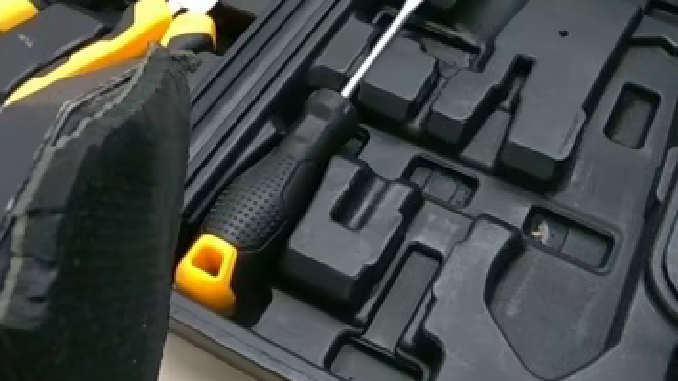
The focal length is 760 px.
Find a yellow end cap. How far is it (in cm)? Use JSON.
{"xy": [205, 268], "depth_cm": 22.7}
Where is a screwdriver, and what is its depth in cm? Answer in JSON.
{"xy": [261, 203], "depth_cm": 23.6}
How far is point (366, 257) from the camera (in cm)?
23.1
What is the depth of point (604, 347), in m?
0.22
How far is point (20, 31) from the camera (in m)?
0.28
